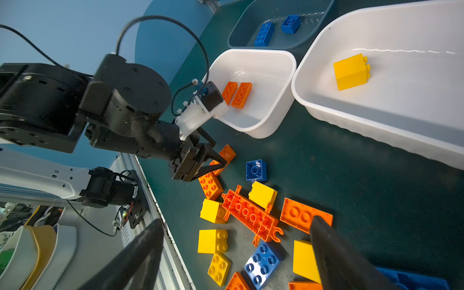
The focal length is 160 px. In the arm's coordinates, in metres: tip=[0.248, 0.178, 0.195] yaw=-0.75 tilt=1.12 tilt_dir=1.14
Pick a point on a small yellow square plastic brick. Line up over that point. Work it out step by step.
Small yellow square plastic brick: pixel (351, 69)
Spot straight below the gripper: (303, 234)
Gap right in the picture ≈ 0.126 m
Gap up in the picture ≈ 0.202 m
Picture right, in the arm's axes = (cos(yaw), sin(yaw)) = (cos(-0.75), sin(-0.75)) = (0.732, -0.682)
Picture up, in the arm's axes = (-sin(yaw), cos(yaw)) = (0.682, 0.732)
Move = gap right × picture right + gap up × picture up = 0.126 × (0.732, -0.682) + 0.202 × (0.682, 0.732) = (0.230, 0.062) m
Goal = tip + move = (0.248, 0.178) + (0.230, 0.062) = (0.478, 0.240) m
Length of the move = √(0.230² + 0.062²) = 0.238 m
Already lined up (within 0.02 m)? 0.238 ≥ 0.02, so no
